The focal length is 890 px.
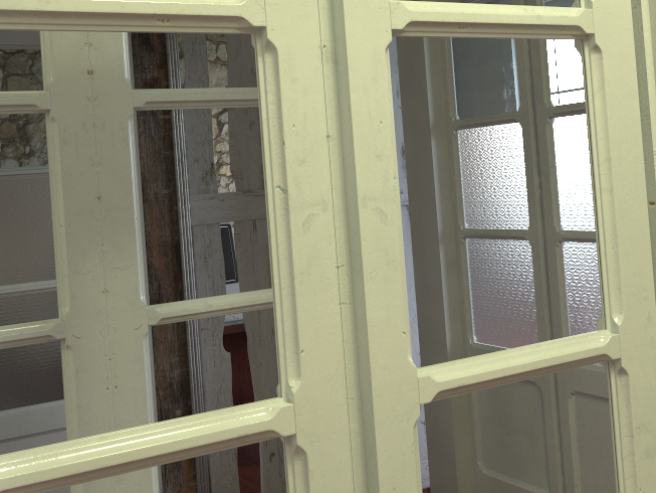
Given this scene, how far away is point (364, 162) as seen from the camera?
1.01 m

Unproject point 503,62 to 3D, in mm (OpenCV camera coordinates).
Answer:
(651, -679, 3286)

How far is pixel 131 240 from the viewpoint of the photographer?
5.75ft

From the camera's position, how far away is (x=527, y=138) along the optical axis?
3210 mm

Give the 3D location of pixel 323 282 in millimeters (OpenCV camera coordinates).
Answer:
(-5, 38, 985)

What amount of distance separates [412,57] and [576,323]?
1.22m

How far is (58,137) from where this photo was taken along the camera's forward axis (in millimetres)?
1668

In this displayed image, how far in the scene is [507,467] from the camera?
3537 millimetres

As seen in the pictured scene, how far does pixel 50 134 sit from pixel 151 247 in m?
1.72

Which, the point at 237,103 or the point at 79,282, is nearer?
the point at 79,282

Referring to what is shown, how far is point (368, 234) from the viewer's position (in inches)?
40.0

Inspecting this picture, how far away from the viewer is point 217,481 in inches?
140

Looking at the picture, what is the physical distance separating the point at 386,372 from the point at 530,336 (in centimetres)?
241

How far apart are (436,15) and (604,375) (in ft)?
7.39

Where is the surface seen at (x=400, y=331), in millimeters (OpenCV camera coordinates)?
(82, 96, 1042)

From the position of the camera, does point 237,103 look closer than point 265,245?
Yes

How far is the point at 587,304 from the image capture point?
3097 millimetres

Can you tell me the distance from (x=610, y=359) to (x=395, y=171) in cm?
42

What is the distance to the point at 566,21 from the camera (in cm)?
117

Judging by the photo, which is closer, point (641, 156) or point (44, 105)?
point (641, 156)

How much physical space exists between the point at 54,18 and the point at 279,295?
1.22ft

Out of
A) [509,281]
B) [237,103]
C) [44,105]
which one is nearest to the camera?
[44,105]

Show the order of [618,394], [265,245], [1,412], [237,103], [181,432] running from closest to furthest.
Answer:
[181,432] < [618,394] < [237,103] < [1,412] < [265,245]
